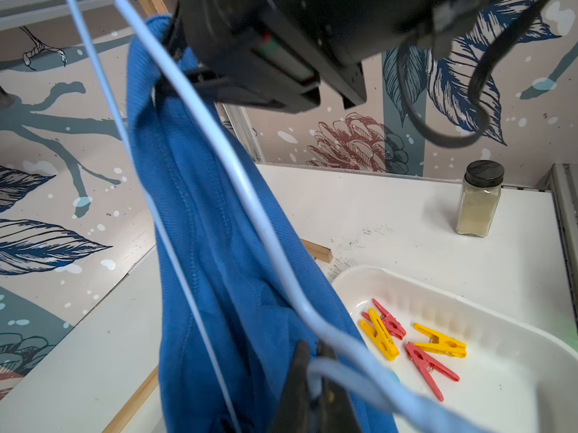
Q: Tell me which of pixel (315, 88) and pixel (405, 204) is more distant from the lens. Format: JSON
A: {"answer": "pixel (405, 204)"}
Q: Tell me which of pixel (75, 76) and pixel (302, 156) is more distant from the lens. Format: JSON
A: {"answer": "pixel (302, 156)"}
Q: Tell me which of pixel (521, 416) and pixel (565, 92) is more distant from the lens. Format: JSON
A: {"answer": "pixel (565, 92)"}
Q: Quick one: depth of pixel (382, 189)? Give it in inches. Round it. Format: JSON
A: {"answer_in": 19}
